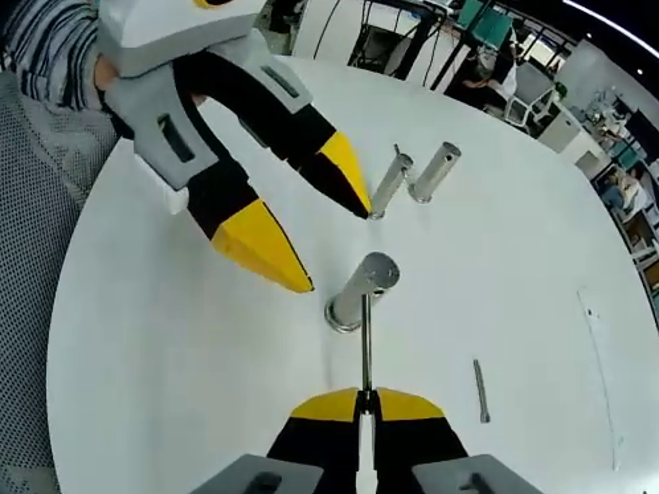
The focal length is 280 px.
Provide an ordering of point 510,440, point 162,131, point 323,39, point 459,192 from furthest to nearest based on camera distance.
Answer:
point 323,39 → point 459,192 → point 510,440 → point 162,131

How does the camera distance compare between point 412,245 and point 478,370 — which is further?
point 412,245

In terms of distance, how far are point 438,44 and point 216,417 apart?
216.2 centimetres

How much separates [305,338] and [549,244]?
1.184 ft

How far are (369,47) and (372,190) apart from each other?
2322mm

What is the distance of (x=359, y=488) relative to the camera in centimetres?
11.9

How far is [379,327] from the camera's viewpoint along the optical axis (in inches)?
7.19

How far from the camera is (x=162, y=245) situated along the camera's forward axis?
0.175 m

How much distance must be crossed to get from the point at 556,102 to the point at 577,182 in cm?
311.2

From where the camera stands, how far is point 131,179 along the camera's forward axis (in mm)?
198

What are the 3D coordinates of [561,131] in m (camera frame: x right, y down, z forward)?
(2.556, -1.376, 2.147)

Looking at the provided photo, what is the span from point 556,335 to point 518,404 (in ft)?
0.360

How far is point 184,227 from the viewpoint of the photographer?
0.616ft

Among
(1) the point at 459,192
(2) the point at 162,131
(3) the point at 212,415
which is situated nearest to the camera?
(2) the point at 162,131

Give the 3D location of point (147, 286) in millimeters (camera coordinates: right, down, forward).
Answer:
(-122, 24, 157)

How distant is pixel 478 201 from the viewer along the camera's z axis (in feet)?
0.980

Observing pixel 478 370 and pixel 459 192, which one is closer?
pixel 478 370

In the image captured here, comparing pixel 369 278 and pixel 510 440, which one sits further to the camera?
pixel 510 440

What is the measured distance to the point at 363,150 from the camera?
28.8 cm

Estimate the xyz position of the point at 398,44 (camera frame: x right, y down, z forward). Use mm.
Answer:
(497, -1598, 1725)

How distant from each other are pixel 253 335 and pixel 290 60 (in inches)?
17.25

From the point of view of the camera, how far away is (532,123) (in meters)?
2.567

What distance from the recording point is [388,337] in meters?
0.180
